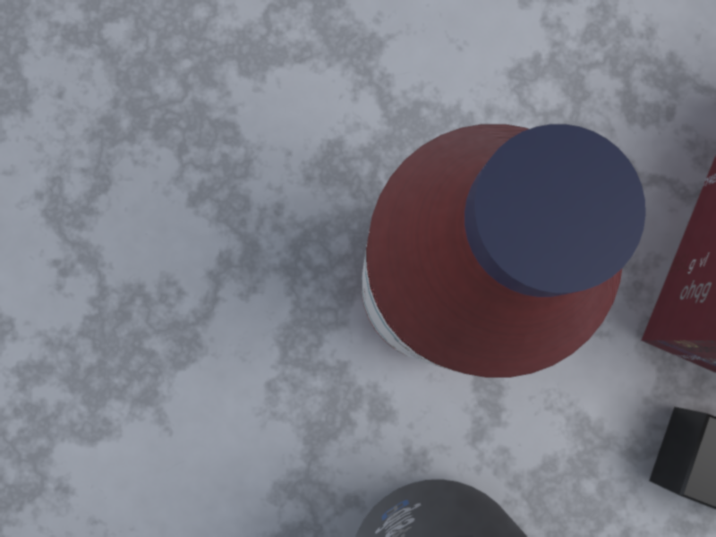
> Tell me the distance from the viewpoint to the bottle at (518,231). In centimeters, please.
13.8
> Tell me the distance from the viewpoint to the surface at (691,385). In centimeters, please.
34.1
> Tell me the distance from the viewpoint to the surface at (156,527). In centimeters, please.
33.4
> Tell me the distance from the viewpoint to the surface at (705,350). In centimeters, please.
29.7
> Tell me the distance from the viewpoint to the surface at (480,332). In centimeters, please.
17.8
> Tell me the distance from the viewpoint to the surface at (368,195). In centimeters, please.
34.7
